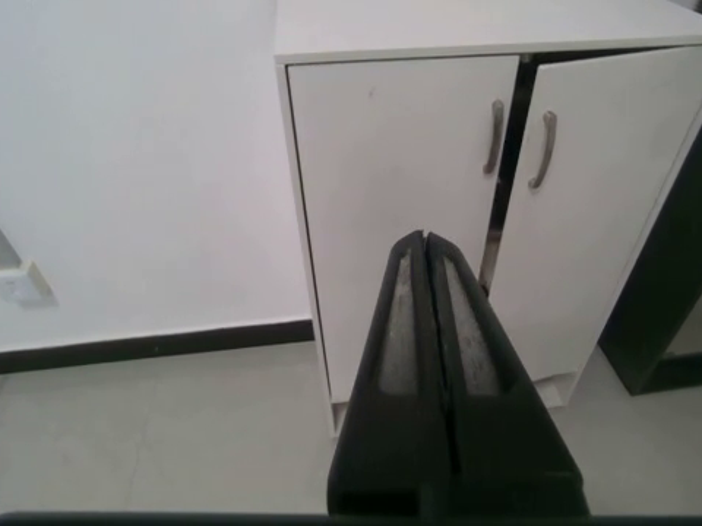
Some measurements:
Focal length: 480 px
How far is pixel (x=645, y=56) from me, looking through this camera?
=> Close to 46.3 cm.
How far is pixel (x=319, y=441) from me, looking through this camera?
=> Close to 91.2 cm.
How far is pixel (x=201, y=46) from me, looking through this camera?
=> Close to 66.9 cm.
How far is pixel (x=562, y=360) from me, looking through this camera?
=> Close to 81.5 cm.
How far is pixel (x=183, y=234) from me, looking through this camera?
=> Close to 87.1 cm.
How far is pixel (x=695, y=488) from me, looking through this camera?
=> Close to 81.9 cm.
